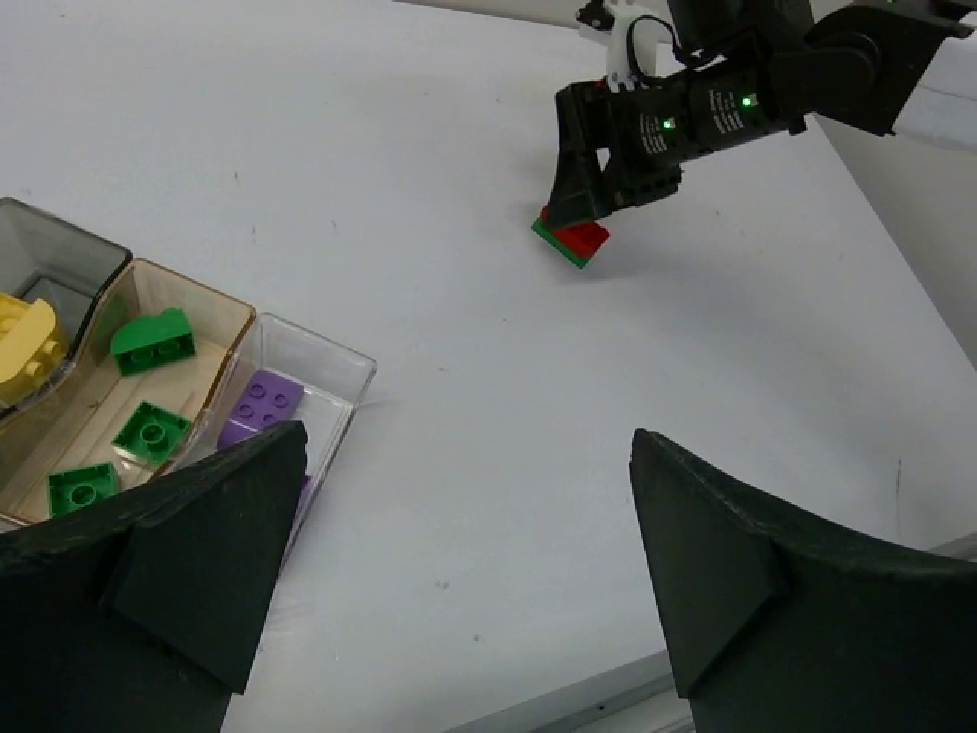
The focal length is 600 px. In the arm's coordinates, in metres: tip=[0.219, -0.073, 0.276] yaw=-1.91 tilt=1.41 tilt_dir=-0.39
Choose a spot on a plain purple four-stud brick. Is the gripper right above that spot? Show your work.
Plain purple four-stud brick: pixel (269, 397)
Spot straight below the gripper: (335, 601)
Offset right in the image ≈ -0.061 m
Offset up in the image ≈ 0.119 m
Image right, in the arm's axes = (cos(yaw), sin(yaw)) = (cos(-1.91), sin(-1.91)) = (-0.333, -0.943)
Image up, in the arm's axes = (-sin(yaw), cos(yaw)) = (0.943, -0.333)
Move = offset right · image right + offset up · image up = -0.061 · (-0.333, -0.943) + 0.119 · (0.943, -0.333) = (0.133, 0.018) m
Target = tip + move = (0.219, -0.073) + (0.133, 0.018) = (0.352, -0.055) m
Distance to move = √(0.133² + 0.018²) = 0.134 m
Lined up (within 0.02 m)? 0.134 ≥ 0.02, so no
